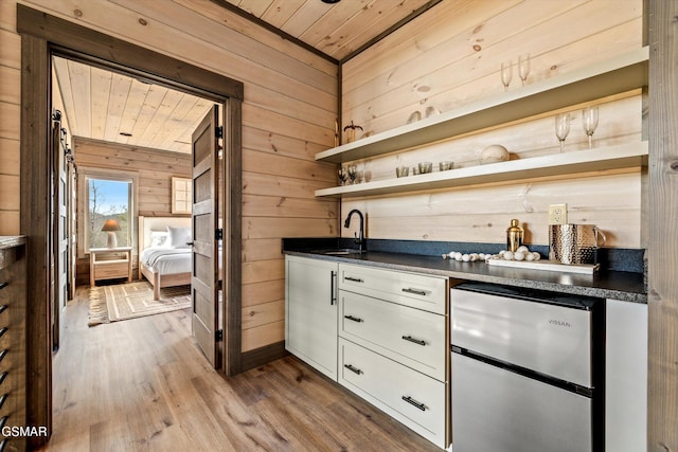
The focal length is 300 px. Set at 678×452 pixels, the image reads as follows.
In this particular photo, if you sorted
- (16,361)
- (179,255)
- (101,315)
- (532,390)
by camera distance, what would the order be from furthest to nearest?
(179,255) > (101,315) > (16,361) > (532,390)

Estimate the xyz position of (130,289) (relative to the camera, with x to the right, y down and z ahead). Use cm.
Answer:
(-344, 105, 503)

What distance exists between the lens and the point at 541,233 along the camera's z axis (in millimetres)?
1645

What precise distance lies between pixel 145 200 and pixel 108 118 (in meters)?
2.10

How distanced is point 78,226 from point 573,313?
23.1ft

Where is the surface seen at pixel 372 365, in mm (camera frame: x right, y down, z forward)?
(192, 805, 1750)

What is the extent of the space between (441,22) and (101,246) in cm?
662

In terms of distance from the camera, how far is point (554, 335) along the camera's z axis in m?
1.07

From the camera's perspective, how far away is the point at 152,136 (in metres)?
5.12

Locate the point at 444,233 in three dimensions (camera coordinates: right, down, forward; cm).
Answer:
(72, 5, 207)

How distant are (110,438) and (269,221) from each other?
1.56 m

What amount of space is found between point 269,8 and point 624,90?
2.24 m

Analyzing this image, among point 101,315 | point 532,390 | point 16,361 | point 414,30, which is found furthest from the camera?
point 101,315

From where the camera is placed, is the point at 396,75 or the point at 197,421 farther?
the point at 396,75

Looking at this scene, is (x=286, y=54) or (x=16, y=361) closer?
(x=16, y=361)

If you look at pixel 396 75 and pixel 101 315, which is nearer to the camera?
pixel 396 75

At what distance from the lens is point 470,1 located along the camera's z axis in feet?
6.40

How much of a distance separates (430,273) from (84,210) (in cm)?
655

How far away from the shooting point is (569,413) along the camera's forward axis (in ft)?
3.40

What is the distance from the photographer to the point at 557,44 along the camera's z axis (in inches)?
62.9

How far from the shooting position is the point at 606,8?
4.75 feet

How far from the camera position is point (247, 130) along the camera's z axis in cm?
231

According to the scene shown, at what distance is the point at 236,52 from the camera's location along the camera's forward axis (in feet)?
7.41
